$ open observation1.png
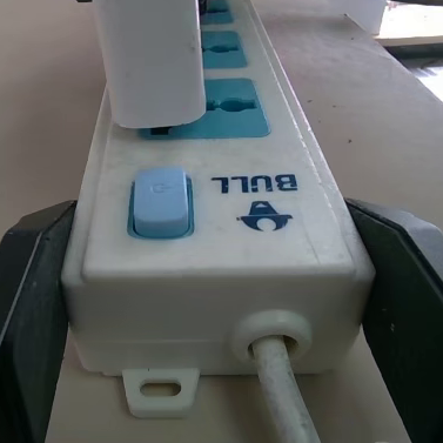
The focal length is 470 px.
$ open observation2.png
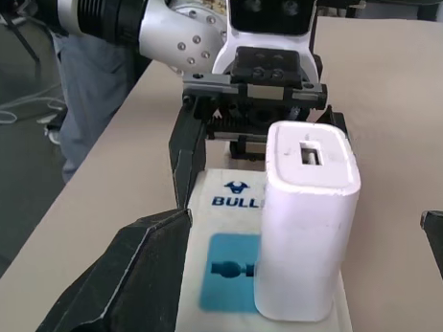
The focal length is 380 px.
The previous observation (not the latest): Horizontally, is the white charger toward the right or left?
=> Left.
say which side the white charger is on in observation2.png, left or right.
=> Right.
